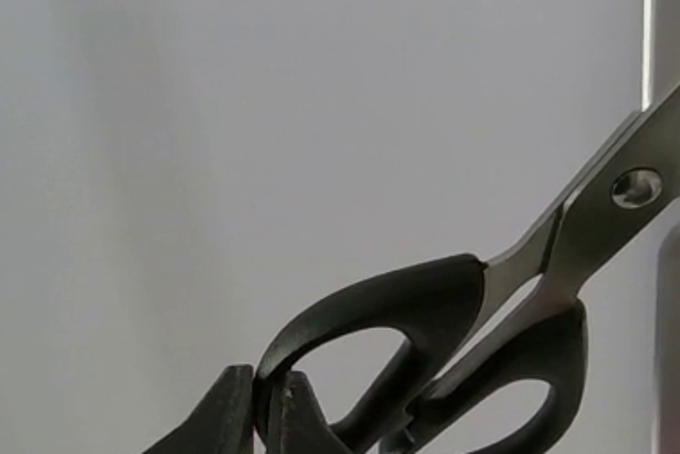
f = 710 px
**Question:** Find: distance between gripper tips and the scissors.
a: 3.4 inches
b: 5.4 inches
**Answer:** a: 3.4 inches

